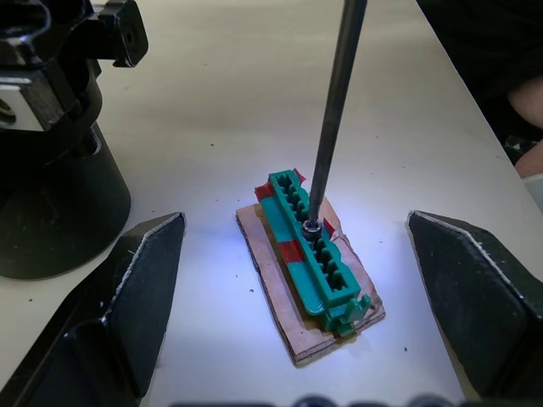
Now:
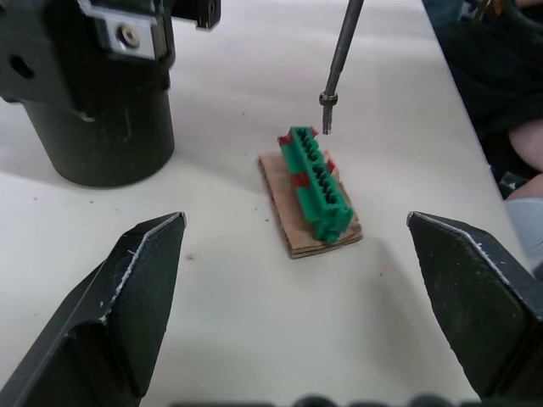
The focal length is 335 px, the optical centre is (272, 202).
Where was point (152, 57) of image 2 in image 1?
[38, 128]
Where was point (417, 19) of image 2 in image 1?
out of view
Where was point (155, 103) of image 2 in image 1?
[85, 169]
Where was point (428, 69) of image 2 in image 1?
[423, 54]
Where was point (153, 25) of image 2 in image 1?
[24, 87]
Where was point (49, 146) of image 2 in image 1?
out of view
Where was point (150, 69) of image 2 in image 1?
[58, 136]
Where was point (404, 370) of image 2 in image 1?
out of view
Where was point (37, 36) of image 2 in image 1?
out of view
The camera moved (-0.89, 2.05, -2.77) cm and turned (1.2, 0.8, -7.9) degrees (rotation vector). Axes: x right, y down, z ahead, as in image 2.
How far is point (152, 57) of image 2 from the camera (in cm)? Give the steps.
Same point in image 1: (38, 128)
Lens distortion: small
With the camera's turn undone = (38, 128) rotated by (-1.2, -0.8, 7.9) degrees = (44, 103)
Disparity in x = 44 − 152 = -108 px
Pixels from centre = 44 − 272 = -228 px
Depth = (focal length × move right − pixels from centre × move ahead) / disparity = (335 × (-0.89) − (-228) × (-2.77)) / (-108) = (-298.15 − 631.56) / (-108) = -929.71 / (-108) = 8.6 cm
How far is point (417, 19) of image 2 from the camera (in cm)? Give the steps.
Same point in image 1: out of view, so can't triangulate
Depth ≈ 30.0 cm
